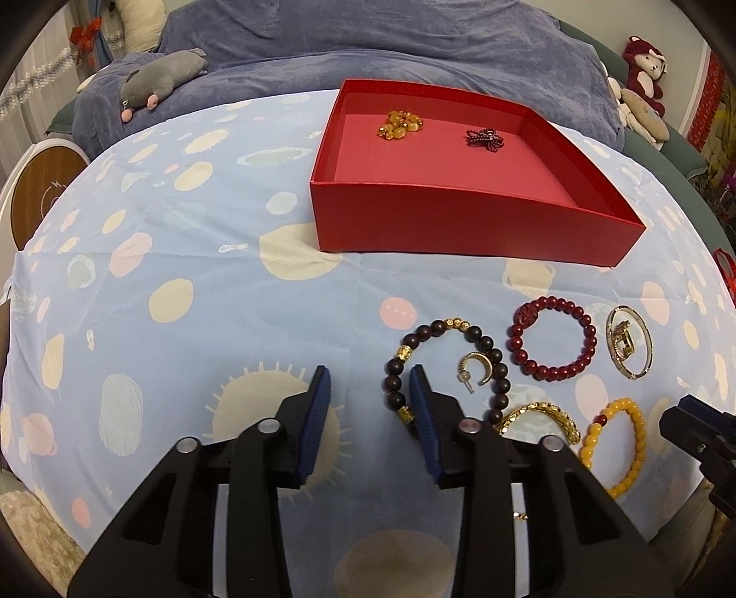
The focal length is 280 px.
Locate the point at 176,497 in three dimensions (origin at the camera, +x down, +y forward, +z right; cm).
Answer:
(4.8, 4.3, -4.6)

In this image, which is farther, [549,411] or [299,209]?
[299,209]

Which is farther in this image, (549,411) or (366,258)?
(366,258)

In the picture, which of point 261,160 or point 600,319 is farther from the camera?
point 261,160

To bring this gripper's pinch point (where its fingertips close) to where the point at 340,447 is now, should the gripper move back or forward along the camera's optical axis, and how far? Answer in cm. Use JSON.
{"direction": "back", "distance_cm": 2.1}

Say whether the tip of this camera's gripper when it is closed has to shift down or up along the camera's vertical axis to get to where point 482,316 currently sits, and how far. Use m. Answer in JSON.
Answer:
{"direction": "up", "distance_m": 0.025}

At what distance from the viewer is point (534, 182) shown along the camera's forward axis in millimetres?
231

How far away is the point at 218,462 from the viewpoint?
0.063 metres

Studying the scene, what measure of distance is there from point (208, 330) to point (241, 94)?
2.845ft

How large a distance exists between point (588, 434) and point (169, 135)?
57.7 centimetres

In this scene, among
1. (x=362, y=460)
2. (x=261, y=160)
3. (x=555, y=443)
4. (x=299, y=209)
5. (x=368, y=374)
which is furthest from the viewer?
(x=261, y=160)

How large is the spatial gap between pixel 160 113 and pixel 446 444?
112.7cm

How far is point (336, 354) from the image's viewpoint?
133 millimetres

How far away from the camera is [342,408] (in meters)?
0.119

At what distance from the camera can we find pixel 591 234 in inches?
5.66

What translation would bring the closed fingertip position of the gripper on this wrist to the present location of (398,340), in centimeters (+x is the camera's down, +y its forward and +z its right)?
(-1.4, 0.8, 1.5)

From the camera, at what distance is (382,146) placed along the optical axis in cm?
24.6

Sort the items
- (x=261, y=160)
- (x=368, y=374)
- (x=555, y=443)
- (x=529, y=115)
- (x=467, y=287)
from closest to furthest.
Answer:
(x=555, y=443) < (x=368, y=374) < (x=467, y=287) < (x=261, y=160) < (x=529, y=115)

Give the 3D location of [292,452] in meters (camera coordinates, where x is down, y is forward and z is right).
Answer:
(0.043, 0.068, -0.021)

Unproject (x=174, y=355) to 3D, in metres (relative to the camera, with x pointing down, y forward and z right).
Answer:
(0.031, 0.126, -0.106)

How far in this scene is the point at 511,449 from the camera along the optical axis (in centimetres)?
7.0

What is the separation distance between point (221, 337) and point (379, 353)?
8.3 centimetres

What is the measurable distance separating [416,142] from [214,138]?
244 mm

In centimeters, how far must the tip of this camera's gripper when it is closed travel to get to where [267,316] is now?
6.0

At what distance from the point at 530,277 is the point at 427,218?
0.081 m

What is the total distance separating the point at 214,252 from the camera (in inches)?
6.54

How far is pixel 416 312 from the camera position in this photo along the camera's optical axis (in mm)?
147
